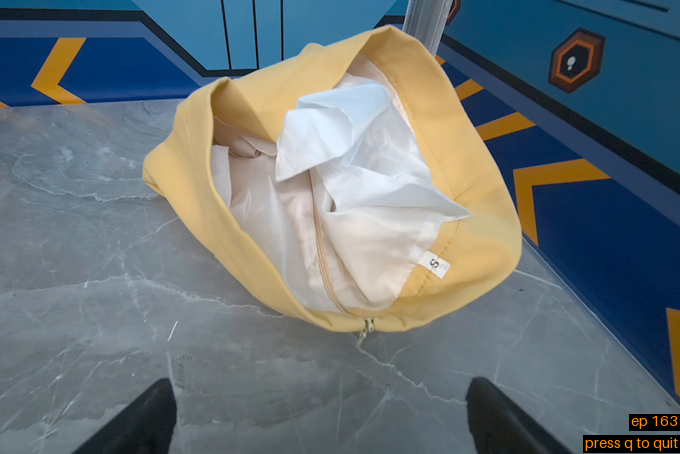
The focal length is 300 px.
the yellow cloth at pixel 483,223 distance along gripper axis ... 0.100 m.
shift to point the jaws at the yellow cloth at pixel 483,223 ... Right 0.102 m, up 0.005 m.
